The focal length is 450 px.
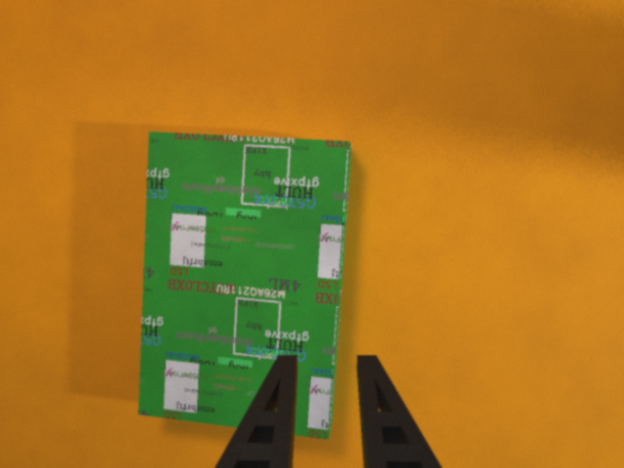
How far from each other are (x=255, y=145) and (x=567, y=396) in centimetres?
26.0

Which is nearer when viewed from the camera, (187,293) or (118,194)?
(187,293)

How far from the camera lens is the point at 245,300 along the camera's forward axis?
0.941 feet

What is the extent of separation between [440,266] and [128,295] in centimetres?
22.5

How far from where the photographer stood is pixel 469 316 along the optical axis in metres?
0.298

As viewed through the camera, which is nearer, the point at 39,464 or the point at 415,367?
the point at 415,367

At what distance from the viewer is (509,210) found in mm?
290

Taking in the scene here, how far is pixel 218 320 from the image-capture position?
0.952 feet

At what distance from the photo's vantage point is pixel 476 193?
29.2 cm

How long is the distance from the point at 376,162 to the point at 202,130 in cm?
12.4

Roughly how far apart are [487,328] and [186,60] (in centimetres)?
27.5

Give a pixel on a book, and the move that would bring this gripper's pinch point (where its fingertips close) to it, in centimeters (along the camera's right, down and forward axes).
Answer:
(241,274), offset (-4.9, -0.3, 18.7)

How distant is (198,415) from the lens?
29.6 cm

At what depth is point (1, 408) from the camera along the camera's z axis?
0.348 meters

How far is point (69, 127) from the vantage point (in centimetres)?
32.6

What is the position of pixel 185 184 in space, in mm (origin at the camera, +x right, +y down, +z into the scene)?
(-81, -32, 287)

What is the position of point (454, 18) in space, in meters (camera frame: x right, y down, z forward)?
(0.092, -0.139, 0.287)

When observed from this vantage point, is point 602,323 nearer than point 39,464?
Yes
